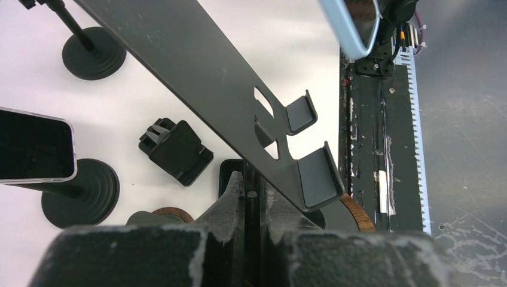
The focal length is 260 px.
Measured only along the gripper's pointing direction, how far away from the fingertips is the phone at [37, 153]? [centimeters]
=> 8.6 centimeters
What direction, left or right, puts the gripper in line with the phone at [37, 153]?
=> Left
